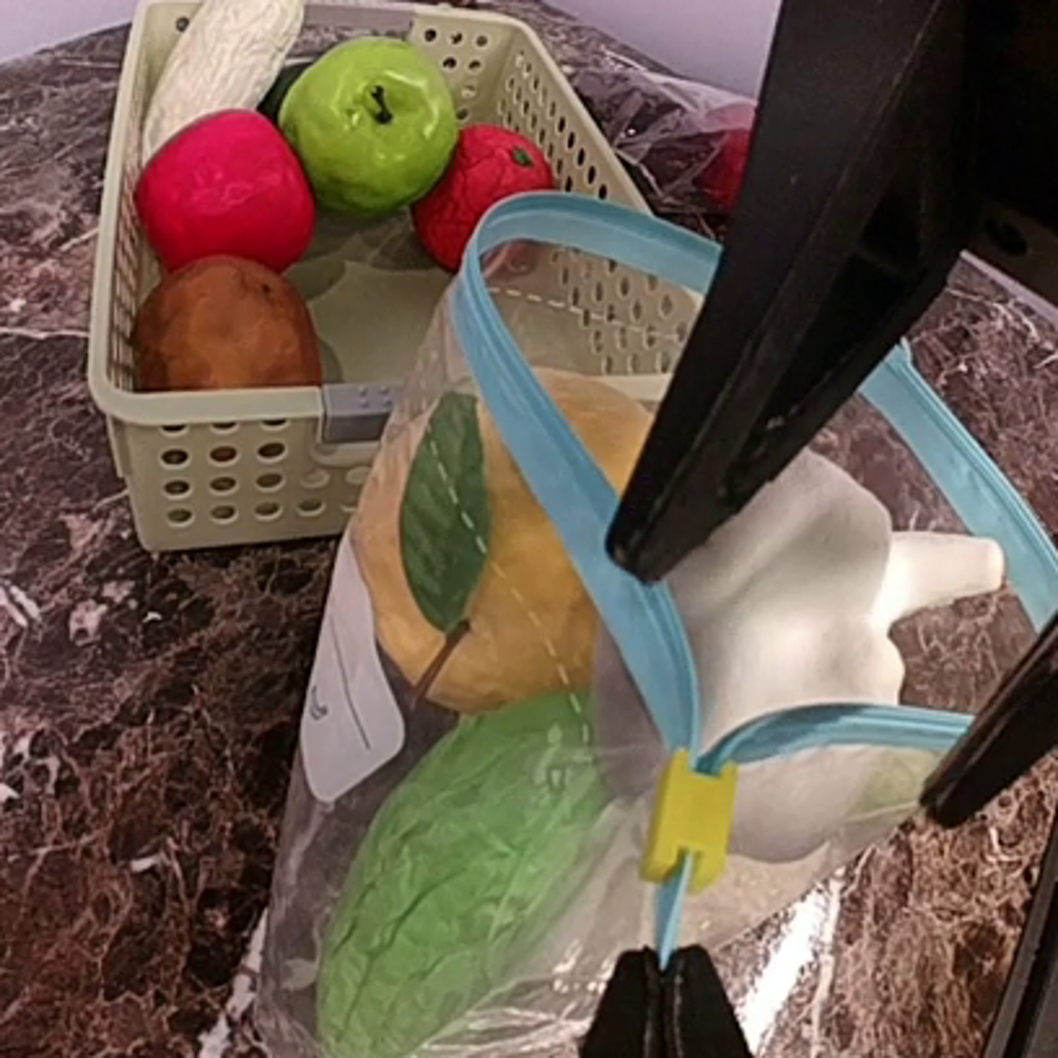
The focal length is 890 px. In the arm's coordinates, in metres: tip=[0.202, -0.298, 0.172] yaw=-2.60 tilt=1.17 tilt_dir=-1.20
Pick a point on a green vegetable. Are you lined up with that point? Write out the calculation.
Green vegetable: pixel (468, 864)
Where the gripper would land if lowered vertically: (523, 1045)
Error right in the picture ~ -0.017 m
Error up in the picture ~ 0.026 m
Picture right, in the arm's axes = (cos(yaw), sin(yaw)) = (cos(-2.60), sin(-2.60)) = (-0.857, -0.516)
Picture up, in the arm's axes = (-sin(yaw), cos(yaw)) = (0.516, -0.857)
Move = error right * picture right + error up * picture up = -0.017 * (-0.857, -0.516) + 0.026 * (0.516, -0.857) = (0.028, -0.014) m
New position = tip + move = (0.202, -0.298) + (0.028, -0.014) = (0.230, -0.312) m
Distance to move = sqrt(0.028**2 + (-0.014)**2) = 0.031 m
Lined up (within 0.02 m)? 0.031 >= 0.02, so no
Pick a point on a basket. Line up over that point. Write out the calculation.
Basket: pixel (219, 468)
Where the gripper would land if lowered vertically: (523, 1045)
Error right in the picture ~ -0.096 m
Error up in the picture ~ 0.150 m
Picture right, in the arm's axes = (cos(yaw), sin(yaw)) = (cos(-2.60), sin(-2.60)) = (-0.857, -0.516)
Picture up, in the arm's axes = (-sin(yaw), cos(yaw)) = (0.516, -0.857)
Move = error right * picture right + error up * picture up = -0.096 * (-0.857, -0.516) + 0.150 * (0.516, -0.857) = (0.160, -0.079) m
New position = tip + move = (0.202, -0.298) + (0.160, -0.079) = (0.362, -0.377) m
Distance to move = sqrt(0.160**2 + (-0.079)**2) = 0.178 m
Already lined up (within 0.02 m)? 0.178 >= 0.02, so no
